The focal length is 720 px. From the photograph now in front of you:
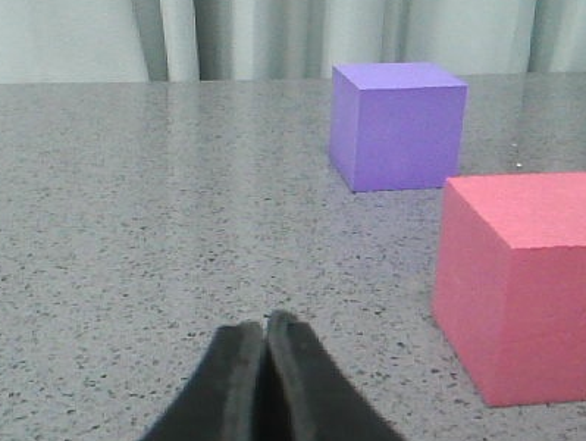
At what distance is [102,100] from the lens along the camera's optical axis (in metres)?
0.57

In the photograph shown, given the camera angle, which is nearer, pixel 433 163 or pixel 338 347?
pixel 338 347

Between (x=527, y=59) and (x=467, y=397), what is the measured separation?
0.52 m

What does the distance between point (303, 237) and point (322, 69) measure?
0.35 meters

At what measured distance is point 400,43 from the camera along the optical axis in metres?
0.69

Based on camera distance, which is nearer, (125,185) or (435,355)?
(435,355)

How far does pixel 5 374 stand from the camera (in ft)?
0.82

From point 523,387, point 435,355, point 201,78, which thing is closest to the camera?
point 523,387

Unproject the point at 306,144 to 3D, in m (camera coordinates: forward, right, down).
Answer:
(0.482, 0.009, -0.051)

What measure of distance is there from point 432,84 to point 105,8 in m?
0.33

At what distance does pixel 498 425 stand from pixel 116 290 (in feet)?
0.53

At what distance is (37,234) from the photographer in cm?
35.0

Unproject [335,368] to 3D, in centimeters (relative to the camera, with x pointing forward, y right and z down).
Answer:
(10.3, 0.6, 2.1)

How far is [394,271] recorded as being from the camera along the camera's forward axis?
0.33 meters

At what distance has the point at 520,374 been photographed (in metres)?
0.24

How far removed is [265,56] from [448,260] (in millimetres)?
421

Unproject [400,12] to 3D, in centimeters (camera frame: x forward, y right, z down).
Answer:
(67.4, 10.0, -19.4)

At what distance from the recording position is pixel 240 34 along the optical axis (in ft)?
2.09

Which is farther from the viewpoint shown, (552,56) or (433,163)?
(552,56)

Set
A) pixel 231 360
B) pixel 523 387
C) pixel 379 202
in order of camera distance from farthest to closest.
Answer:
pixel 379 202, pixel 523 387, pixel 231 360

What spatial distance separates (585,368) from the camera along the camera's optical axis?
241 millimetres

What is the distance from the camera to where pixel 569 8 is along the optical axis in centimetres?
67.4

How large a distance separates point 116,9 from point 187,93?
94mm
